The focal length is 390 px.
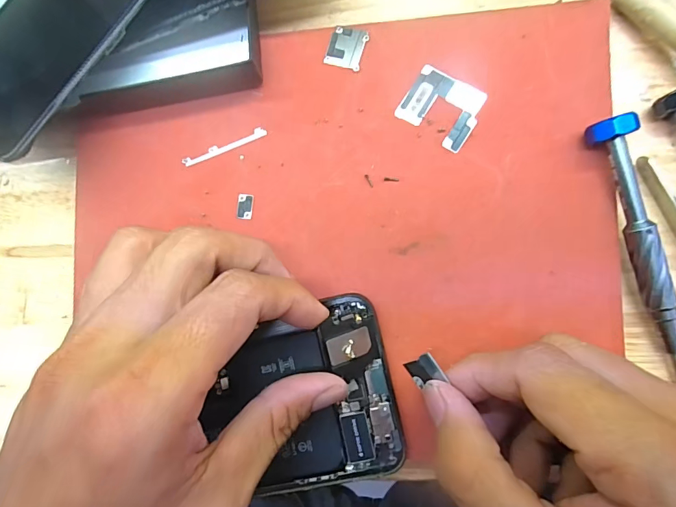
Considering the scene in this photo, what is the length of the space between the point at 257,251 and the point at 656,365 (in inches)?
6.79

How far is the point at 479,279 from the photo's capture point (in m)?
0.170

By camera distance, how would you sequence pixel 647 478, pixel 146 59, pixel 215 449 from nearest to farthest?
1. pixel 647 478
2. pixel 215 449
3. pixel 146 59

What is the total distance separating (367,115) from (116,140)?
12.3cm

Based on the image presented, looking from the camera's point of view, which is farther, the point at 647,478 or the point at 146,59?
the point at 146,59

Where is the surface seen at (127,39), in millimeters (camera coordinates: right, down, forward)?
(-93, -94, 173)

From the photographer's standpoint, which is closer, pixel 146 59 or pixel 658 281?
pixel 658 281

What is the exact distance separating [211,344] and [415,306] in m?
0.094

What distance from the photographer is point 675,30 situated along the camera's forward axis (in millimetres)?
157

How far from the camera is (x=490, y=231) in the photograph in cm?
17.0

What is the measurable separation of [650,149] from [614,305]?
69 millimetres

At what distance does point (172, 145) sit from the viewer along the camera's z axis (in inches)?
7.49

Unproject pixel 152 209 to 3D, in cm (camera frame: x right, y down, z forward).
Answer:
(-8.8, -2.1, 18.6)

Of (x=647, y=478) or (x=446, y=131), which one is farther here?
(x=446, y=131)

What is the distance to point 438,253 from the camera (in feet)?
0.565

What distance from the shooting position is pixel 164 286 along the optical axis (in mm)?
121

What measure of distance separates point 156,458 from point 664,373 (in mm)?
193

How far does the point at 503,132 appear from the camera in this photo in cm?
17.1

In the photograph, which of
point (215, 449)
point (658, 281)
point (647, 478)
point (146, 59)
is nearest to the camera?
point (647, 478)

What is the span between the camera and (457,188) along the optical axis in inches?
6.81

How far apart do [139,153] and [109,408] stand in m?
0.136

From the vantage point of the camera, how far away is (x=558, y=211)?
166 mm

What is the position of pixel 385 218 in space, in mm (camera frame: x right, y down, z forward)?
(21, -16, 177)
